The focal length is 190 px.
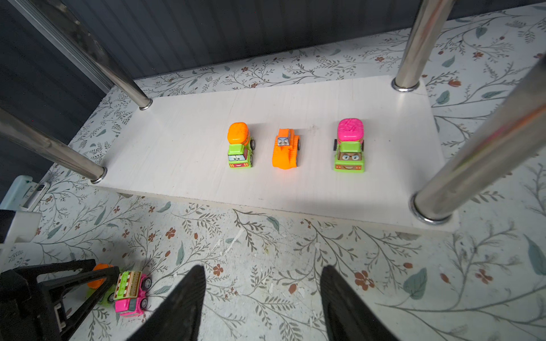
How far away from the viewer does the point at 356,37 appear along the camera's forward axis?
0.457 m

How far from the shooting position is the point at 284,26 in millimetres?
468

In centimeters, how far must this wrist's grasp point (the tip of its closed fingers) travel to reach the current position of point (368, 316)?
4.8

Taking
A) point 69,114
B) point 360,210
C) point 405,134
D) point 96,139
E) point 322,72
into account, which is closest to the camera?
point 360,210

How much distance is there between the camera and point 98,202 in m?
0.391

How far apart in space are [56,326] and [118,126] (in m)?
0.447

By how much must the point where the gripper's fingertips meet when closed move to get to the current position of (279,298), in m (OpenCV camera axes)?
(0.020, 0.096, 0.131)

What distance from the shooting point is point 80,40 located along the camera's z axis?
299 mm

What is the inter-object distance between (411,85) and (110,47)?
0.803 m

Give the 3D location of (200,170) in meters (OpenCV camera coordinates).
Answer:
(-0.089, 0.005, 0.271)

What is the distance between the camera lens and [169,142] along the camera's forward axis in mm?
321

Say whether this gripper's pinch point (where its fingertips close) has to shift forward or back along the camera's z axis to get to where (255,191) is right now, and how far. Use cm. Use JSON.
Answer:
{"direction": "forward", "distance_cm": 13.5}

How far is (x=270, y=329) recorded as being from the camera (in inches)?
8.40

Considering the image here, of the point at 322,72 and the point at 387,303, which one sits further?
the point at 322,72

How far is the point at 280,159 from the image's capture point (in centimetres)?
22.1

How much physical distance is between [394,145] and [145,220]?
1.274 ft

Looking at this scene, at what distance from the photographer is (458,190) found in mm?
128

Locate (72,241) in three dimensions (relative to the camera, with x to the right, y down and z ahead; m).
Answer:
(-0.356, 0.132, 0.358)

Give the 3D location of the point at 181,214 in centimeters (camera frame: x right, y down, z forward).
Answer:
(-13.7, 7.6, 32.1)

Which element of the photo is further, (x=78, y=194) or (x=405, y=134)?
(x=78, y=194)

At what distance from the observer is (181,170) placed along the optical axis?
281mm

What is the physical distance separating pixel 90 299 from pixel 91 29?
0.689m

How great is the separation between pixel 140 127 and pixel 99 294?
0.842 feet

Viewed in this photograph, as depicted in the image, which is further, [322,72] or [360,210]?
[322,72]

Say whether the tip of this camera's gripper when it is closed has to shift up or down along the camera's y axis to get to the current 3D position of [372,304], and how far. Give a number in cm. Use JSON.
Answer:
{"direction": "down", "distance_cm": 8.5}

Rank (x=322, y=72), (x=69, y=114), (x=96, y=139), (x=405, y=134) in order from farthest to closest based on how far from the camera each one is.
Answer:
(x=69, y=114) → (x=96, y=139) → (x=322, y=72) → (x=405, y=134)

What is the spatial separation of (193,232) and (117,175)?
0.155 meters
